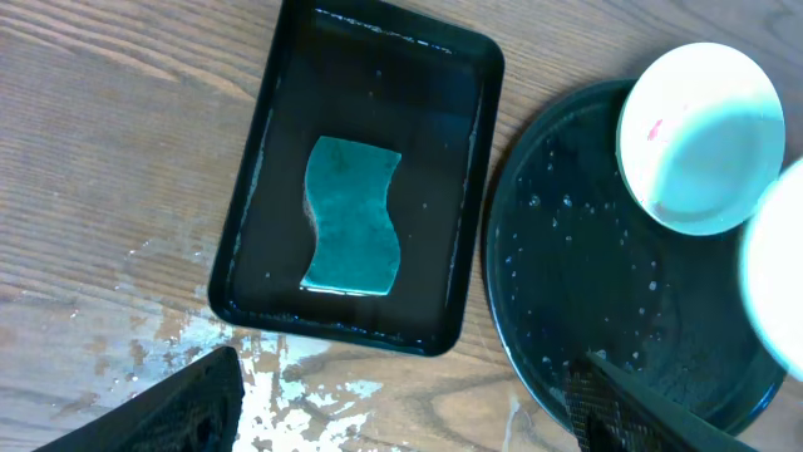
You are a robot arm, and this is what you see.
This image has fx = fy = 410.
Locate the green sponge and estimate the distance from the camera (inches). [351, 215], 12.4 inches
